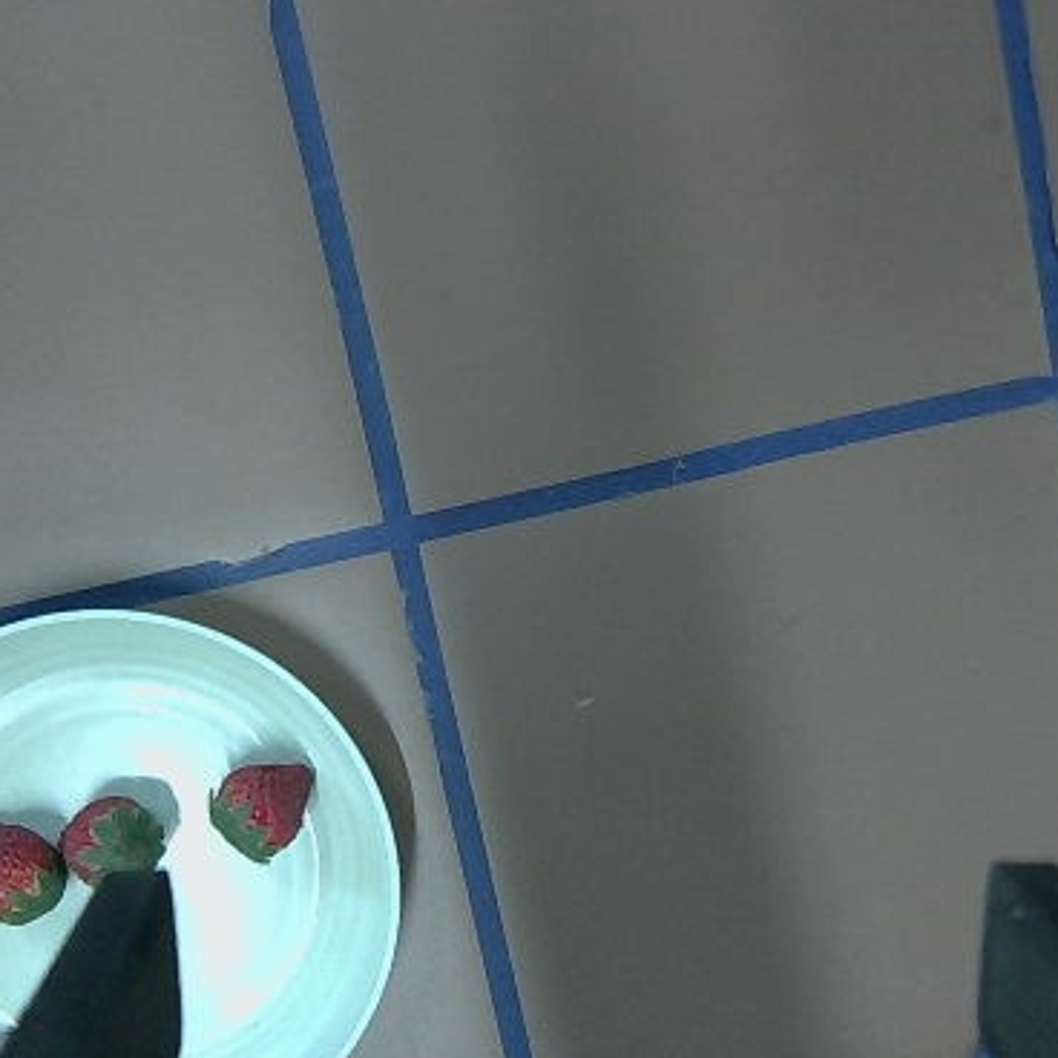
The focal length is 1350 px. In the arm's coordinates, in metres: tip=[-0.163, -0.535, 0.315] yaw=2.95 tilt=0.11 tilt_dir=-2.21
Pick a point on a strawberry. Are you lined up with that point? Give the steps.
Strawberry: at (257, 806)
Spot straight below the gripper: (490, 597)
Offset right in the image ≈ -0.080 m
Offset up in the image ≈ -0.064 m
Image right, in the arm's axes = (cos(yaw), sin(yaw)) = (cos(2.95), sin(2.95)) = (-0.982, 0.190)
Image up, in the arm's axes = (-sin(yaw), cos(yaw)) = (-0.190, -0.982)
Move = offset right × image right + offset up × image up = -0.080 × (-0.982, 0.190) + (-0.064) × (-0.190, -0.982) = (0.091, 0.048) m
Target = tip + move = (-0.163, -0.535) + (0.091, 0.048) = (-0.072, -0.487) m
Length of the move = √(0.091² + 0.048²) = 0.103 m
Lined up (within 0.02 m)? 0.103 ≥ 0.02, so no
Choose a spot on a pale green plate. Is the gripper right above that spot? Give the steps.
Pale green plate: at (64, 711)
Spot straight below the gripper: (490, 597)
Offset right in the image ≈ -0.149 m
Offset up in the image ≈ -0.035 m
Image right, in the arm's axes = (cos(yaw), sin(yaw)) = (cos(2.95), sin(2.95)) = (-0.982, 0.190)
Image up, in the arm's axes = (-sin(yaw), cos(yaw)) = (-0.190, -0.982)
Move = offset right × image right + offset up × image up = -0.149 × (-0.982, 0.190) + (-0.035) × (-0.190, -0.982) = (0.153, 0.006) m
Target = tip + move = (-0.163, -0.535) + (0.153, 0.006) = (-0.010, -0.529) m
Length of the move = √(0.153² + 0.006²) = 0.153 m
Lined up (within 0.02 m)? 0.153 ≥ 0.02, so no
